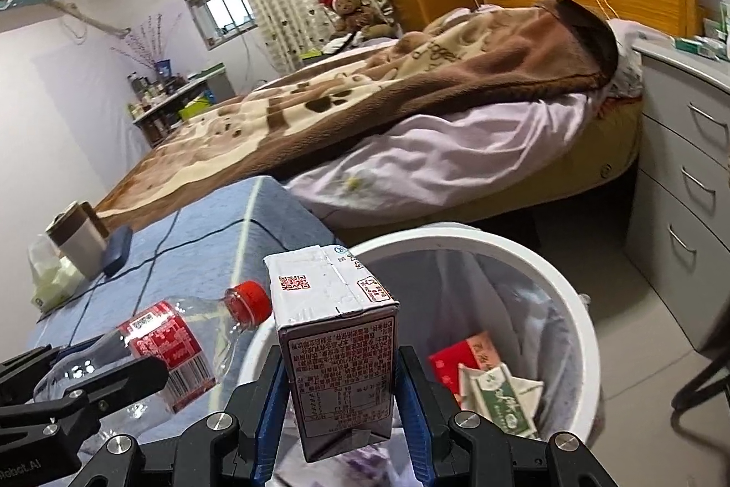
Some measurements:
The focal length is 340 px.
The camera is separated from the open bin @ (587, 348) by 6.0in.
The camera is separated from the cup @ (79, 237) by 19.1in.
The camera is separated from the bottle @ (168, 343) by 6.1in.
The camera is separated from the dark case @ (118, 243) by 20.8in.
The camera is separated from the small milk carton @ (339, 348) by 3.9in.
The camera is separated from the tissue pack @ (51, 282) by 19.5in.
